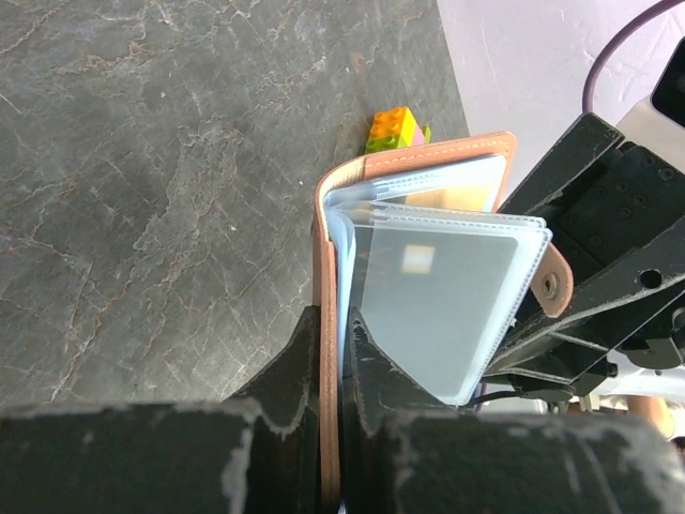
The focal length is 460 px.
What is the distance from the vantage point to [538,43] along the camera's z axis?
0.576 metres

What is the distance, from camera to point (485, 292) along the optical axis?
14.3 cm

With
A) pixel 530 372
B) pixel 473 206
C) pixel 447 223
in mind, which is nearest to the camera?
pixel 447 223

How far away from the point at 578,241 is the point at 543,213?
2.4cm

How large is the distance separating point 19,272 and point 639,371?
43.5 cm

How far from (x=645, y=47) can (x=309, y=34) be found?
0.434 metres

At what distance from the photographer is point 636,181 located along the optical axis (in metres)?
0.208

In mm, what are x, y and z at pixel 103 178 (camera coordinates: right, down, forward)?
(-102, -33, 195)

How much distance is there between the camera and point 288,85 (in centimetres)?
30.6

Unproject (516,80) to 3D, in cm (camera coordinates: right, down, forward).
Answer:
(22.9, -23.3, 60.9)

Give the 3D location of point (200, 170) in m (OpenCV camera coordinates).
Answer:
(-0.074, -0.045, 0.239)

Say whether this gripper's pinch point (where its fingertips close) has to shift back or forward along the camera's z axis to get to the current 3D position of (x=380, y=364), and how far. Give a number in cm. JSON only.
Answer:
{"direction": "back", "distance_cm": 5.5}

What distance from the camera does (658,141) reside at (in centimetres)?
21.3

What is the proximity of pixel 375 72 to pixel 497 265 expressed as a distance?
12.72 inches

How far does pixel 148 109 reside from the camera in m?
0.215

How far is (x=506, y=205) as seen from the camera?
21.4 cm

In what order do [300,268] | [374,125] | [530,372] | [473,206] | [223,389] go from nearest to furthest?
[473,206] < [530,372] < [223,389] < [300,268] < [374,125]

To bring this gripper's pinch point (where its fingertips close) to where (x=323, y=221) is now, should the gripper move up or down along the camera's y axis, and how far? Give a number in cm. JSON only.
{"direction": "up", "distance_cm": 2.8}

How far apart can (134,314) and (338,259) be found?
0.123 meters

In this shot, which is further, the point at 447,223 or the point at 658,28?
the point at 658,28

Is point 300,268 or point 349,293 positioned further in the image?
point 300,268

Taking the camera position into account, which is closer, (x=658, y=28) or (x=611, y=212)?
(x=611, y=212)

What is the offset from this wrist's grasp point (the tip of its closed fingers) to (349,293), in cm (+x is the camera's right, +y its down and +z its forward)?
(0.5, -0.8, -0.9)

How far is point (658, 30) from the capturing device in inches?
20.49

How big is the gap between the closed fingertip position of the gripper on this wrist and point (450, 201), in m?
0.052

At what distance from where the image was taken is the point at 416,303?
14.5 cm

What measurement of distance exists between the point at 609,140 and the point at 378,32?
0.914ft
